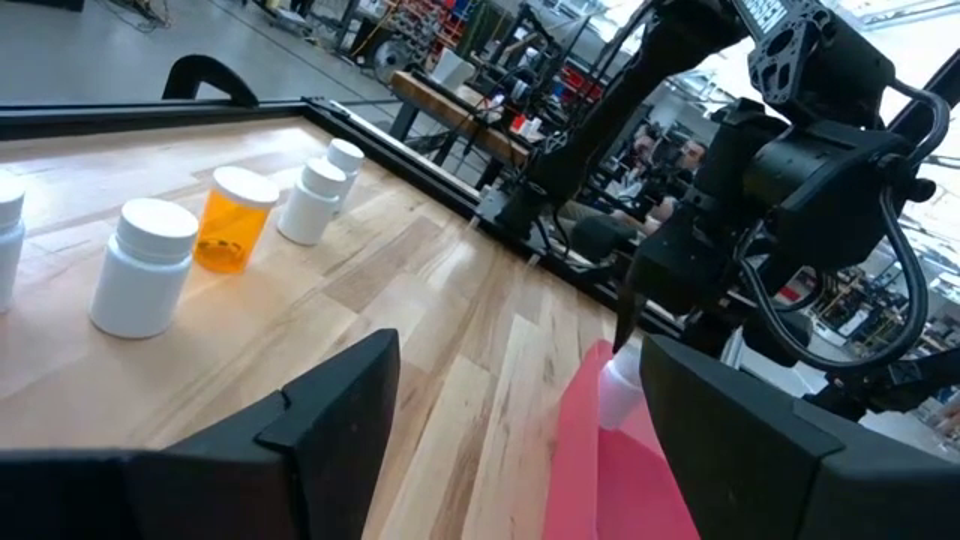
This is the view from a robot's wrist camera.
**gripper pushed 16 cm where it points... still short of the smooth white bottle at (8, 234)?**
no

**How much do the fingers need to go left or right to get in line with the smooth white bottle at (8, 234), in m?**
left 0.225 m

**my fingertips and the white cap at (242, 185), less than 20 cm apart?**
no

